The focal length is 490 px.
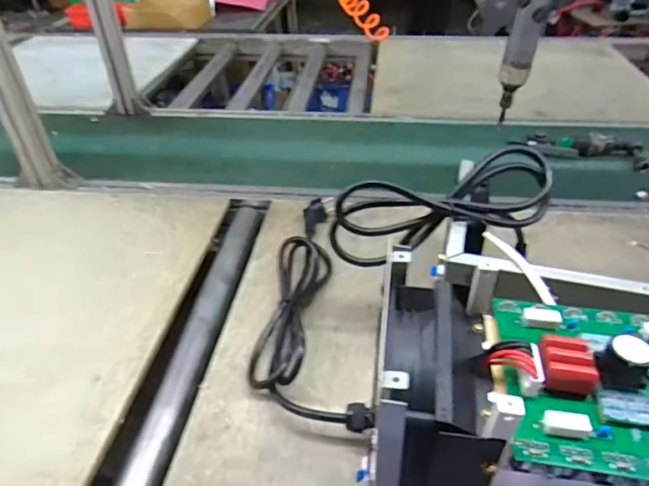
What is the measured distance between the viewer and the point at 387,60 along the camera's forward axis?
143.4 cm

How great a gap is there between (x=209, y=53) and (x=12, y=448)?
148.2 cm

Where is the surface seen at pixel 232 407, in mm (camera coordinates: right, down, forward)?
(-98, 174, 523)

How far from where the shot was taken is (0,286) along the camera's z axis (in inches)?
27.15

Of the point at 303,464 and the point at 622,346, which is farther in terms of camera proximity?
the point at 303,464

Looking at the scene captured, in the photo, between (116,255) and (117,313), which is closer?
(117,313)

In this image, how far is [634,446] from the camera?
27.1 cm

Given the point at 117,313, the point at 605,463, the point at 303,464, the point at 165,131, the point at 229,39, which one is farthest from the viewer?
the point at 229,39

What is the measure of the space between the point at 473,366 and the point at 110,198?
0.74 metres

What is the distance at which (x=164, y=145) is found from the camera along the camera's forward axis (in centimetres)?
108.2

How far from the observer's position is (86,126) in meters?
1.11

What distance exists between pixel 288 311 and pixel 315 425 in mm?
150

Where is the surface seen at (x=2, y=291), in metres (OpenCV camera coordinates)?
(-0.441, 0.067, 0.682)

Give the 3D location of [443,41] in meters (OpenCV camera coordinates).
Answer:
(0.362, -0.614, 1.493)

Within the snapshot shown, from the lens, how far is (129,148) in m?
1.06

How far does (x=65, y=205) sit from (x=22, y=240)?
0.332 ft

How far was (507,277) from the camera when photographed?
1.520 feet

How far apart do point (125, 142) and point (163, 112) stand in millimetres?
161

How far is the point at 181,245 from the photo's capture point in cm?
75.0

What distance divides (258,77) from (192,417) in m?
1.16

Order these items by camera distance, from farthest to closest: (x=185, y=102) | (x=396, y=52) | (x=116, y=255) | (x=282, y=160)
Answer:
(x=396, y=52) → (x=185, y=102) → (x=282, y=160) → (x=116, y=255)

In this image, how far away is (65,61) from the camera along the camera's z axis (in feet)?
4.96

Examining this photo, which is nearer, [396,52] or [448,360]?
[448,360]
